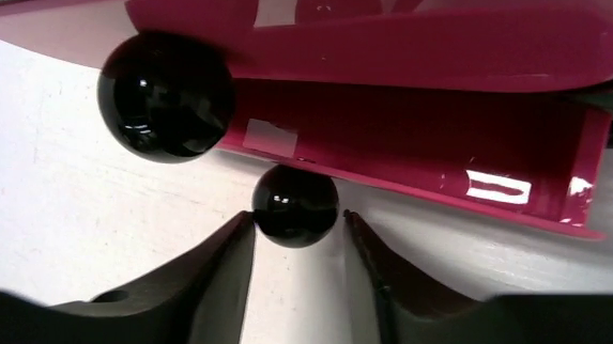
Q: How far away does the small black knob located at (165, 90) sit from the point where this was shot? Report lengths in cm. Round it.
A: 9
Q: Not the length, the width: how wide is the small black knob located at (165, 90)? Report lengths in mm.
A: 31
